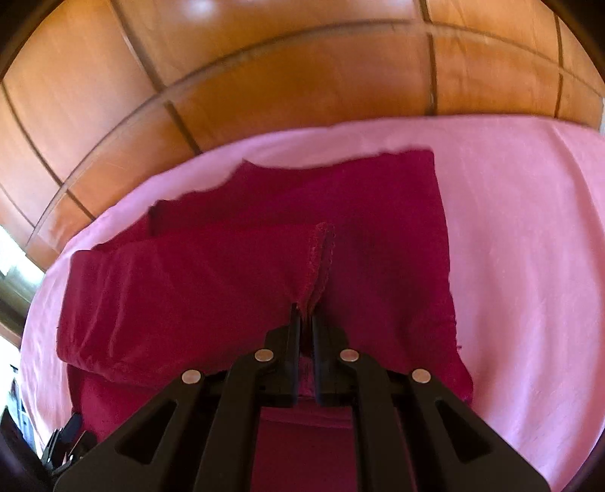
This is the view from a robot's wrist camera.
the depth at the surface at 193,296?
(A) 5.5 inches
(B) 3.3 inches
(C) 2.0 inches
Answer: (A)
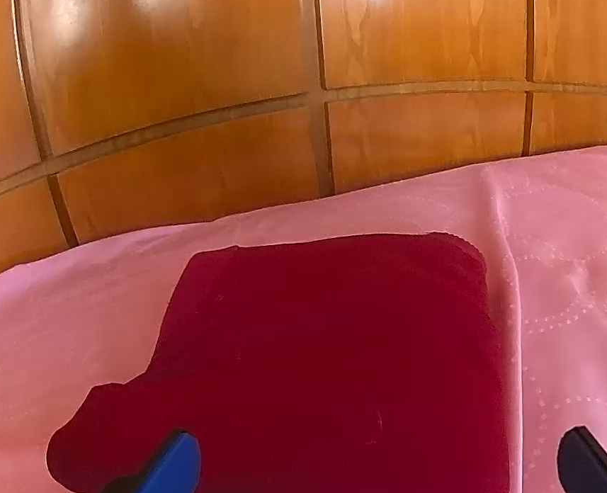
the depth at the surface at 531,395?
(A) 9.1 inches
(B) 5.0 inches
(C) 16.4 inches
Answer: (A)
